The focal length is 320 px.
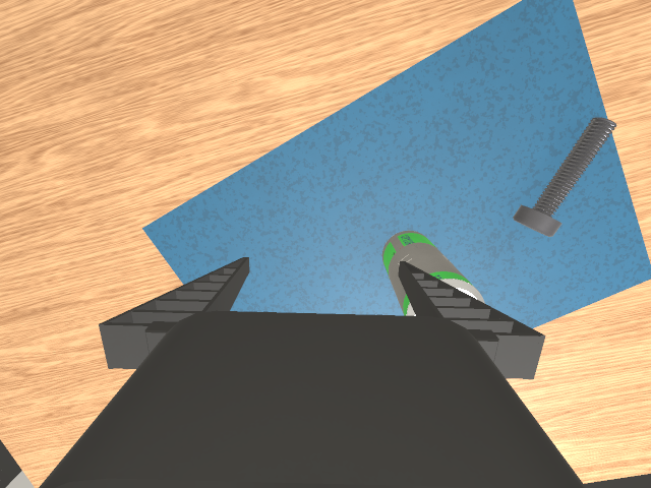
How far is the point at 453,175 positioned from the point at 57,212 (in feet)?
1.364

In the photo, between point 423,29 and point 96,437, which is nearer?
point 96,437

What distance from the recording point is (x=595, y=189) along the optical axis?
31.9 cm

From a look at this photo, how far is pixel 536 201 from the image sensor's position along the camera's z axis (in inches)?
12.76

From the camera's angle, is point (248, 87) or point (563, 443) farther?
point (563, 443)

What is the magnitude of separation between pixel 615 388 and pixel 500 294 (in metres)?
0.200

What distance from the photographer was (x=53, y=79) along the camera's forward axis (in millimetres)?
307

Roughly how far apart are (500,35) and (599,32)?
0.086 meters

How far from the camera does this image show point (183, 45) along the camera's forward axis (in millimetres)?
295

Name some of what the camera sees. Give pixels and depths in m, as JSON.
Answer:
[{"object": "bolt", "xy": [566, 178], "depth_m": 0.291}]

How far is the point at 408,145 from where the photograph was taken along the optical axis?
31.2 cm

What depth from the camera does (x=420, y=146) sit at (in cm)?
31.2

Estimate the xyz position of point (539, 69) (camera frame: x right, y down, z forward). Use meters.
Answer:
(0.192, -0.156, 0.290)

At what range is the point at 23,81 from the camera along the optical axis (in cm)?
30.8

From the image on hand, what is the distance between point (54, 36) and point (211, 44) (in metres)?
0.145

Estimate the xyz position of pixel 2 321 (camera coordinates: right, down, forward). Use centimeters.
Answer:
(-38.9, 9.4, 38.9)

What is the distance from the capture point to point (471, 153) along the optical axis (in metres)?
0.312

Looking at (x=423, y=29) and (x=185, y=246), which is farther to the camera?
(x=185, y=246)
